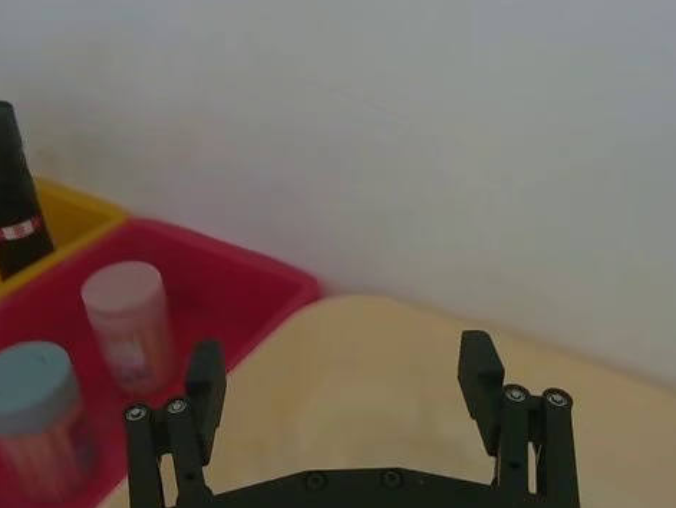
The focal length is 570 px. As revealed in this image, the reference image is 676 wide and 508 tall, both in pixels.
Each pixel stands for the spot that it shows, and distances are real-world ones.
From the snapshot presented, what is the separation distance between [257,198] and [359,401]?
0.500 ft

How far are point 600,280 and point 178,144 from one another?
0.29 m

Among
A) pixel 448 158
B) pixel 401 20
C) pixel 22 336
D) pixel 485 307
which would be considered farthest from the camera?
pixel 22 336

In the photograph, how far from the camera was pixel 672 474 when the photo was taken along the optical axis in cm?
30.3

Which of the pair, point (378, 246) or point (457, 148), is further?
point (378, 246)

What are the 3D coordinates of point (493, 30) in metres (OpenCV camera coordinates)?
(0.072, -0.104, 0.260)

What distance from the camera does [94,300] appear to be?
34.4 centimetres

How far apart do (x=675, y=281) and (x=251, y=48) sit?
260 mm

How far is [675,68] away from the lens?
0.768 feet

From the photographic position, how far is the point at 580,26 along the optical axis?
0.796ft

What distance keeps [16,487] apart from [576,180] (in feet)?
1.16

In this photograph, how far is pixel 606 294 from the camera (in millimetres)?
299

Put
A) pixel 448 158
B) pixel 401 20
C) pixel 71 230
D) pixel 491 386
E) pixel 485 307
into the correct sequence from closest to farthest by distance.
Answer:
1. pixel 491 386
2. pixel 401 20
3. pixel 448 158
4. pixel 485 307
5. pixel 71 230

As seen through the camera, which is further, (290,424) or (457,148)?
(290,424)

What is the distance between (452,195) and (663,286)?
0.11 metres

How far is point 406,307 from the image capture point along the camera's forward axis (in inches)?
13.71

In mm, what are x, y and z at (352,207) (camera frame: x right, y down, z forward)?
(9, -29, 352)

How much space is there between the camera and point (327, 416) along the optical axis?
1.217ft

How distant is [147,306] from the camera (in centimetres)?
34.7

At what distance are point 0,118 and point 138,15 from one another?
0.415 feet

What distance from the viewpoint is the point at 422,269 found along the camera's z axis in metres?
0.35

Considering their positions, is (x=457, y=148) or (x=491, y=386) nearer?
(x=491, y=386)

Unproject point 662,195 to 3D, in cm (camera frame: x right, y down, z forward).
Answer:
(14.9, -2.7, 26.2)
